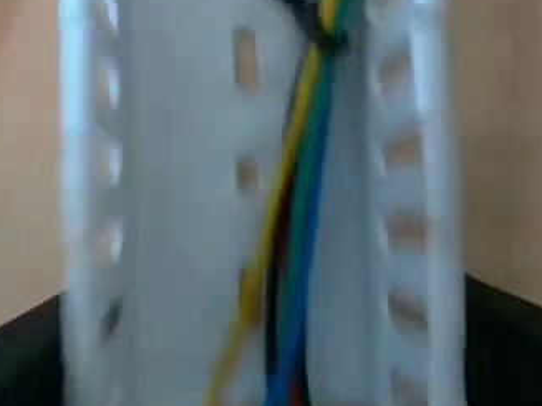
camera distance difference the spot at pixel <285, 353> vs the spot at pixel <63, 353> = 0.037 metres
the spot at pixel <340, 173> depth (from camera) = 0.117 metres
the spot at pixel <63, 353> ↔ the spot at pixel <418, 340> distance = 0.062 metres
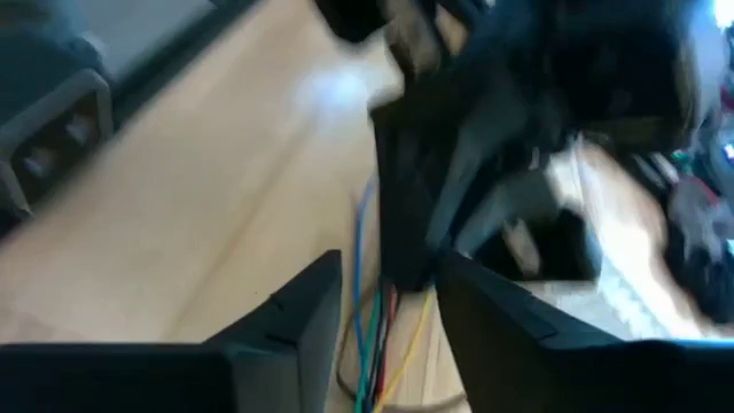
camera distance difference the spot at pixel <600, 189> vs the spot at pixel <397, 364> = 0.288 metres
the spot at pixel <607, 156> depth (from camera) = 0.572 metres
the spot at pixel <397, 364> ↔ the spot at pixel <120, 99> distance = 0.204 metres
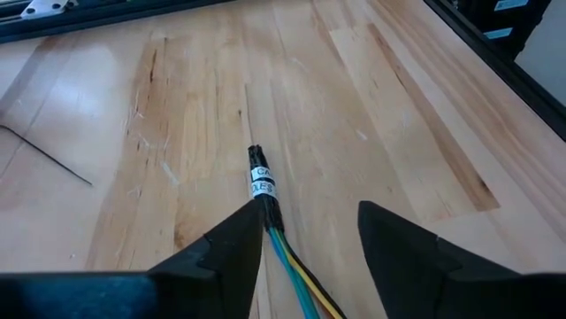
camera distance difference the spot at pixel <138, 41> vs the spot at pixel <95, 237> = 0.138 metres
the spot at pixel <429, 279> depth (from camera) = 0.063 metres
the spot at pixel <545, 266> ↔ the spot at pixel <95, 237> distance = 0.246 metres
